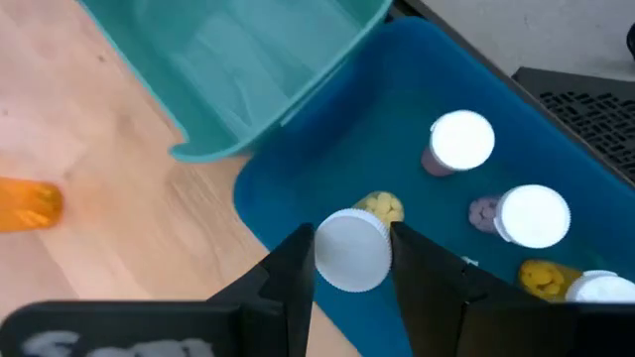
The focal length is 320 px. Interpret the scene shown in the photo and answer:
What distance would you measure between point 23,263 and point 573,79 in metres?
0.650

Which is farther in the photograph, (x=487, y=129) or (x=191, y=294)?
(x=191, y=294)

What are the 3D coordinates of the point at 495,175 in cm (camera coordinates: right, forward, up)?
(10.6, 19.1, 0.3)

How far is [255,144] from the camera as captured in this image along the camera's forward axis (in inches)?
5.79

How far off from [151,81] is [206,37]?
0.217 feet

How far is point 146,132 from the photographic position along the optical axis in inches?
9.61

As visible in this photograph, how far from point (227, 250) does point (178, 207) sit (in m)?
0.050

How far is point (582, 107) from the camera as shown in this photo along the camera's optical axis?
0.426 meters

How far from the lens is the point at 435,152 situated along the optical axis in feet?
0.466

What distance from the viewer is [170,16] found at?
243mm

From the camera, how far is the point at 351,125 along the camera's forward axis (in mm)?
206

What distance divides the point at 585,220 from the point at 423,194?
0.080 meters

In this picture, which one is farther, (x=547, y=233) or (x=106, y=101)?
(x=106, y=101)

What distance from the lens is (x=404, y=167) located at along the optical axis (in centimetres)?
20.4

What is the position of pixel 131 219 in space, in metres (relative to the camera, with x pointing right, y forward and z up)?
(-0.142, 0.241, -0.030)

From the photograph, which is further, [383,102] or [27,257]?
[27,257]

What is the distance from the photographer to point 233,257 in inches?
8.76
